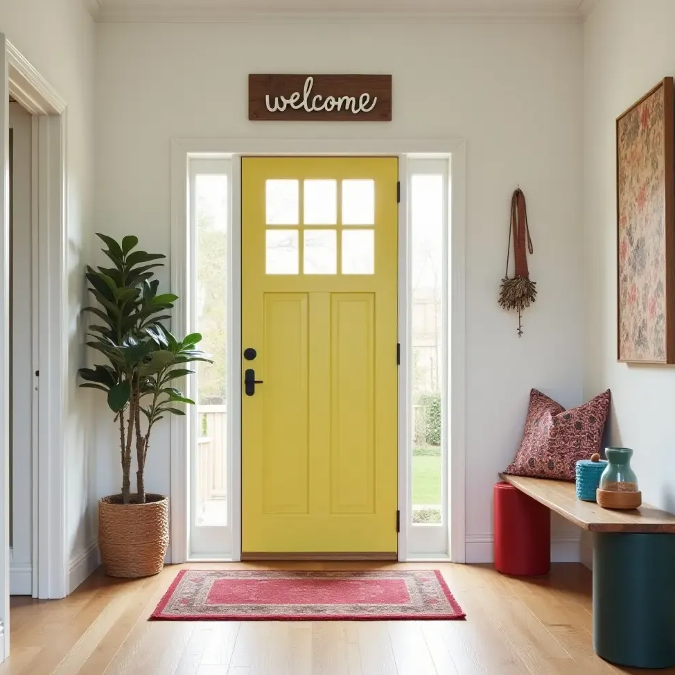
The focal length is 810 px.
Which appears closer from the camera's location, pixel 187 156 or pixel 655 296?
pixel 655 296

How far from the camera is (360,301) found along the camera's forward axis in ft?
13.7

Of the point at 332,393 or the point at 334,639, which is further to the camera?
the point at 332,393

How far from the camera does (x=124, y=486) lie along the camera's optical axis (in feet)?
12.7

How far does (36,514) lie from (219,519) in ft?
3.36

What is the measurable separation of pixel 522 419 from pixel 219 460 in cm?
159

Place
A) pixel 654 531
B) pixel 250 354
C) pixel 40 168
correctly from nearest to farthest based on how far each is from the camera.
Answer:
pixel 654 531 < pixel 40 168 < pixel 250 354

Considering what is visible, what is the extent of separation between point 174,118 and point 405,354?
168 cm

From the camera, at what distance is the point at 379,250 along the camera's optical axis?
4170 millimetres

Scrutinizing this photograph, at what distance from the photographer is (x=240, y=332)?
4.16 meters

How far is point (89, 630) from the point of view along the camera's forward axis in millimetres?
3090

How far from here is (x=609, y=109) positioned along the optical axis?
3.79 meters

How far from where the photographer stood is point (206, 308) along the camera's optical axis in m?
4.23

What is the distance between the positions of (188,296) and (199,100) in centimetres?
100

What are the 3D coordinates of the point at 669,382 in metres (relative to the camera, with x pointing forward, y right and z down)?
(3.11, 1.27, 0.17)

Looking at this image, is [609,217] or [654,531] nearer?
[654,531]

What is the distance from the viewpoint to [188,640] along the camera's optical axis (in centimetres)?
297

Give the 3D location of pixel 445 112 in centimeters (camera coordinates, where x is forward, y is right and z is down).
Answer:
(413, 55, -115)

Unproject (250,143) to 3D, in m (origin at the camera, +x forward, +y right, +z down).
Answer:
(4.10, -0.44, -0.98)

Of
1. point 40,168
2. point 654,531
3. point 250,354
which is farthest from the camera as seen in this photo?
point 250,354

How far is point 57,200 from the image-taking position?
11.6ft

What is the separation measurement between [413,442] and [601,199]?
1539 mm

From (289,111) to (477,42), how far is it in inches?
40.4
